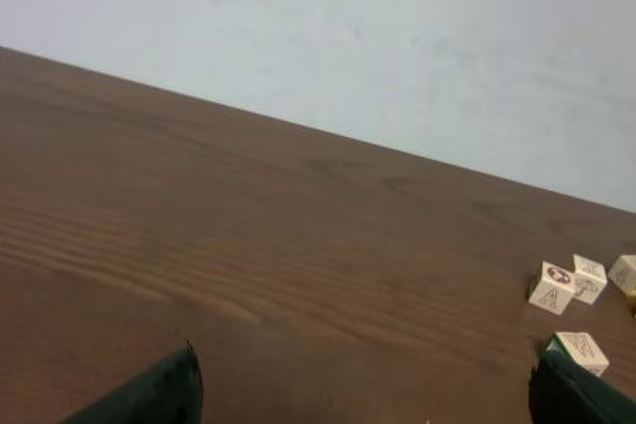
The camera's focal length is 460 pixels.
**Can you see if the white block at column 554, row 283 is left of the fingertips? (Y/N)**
N

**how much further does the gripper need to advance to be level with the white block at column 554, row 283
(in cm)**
25.6cm

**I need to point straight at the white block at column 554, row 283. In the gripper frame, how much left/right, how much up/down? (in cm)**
right 16.0cm, then down 15.6cm

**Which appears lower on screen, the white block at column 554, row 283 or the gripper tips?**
the gripper tips

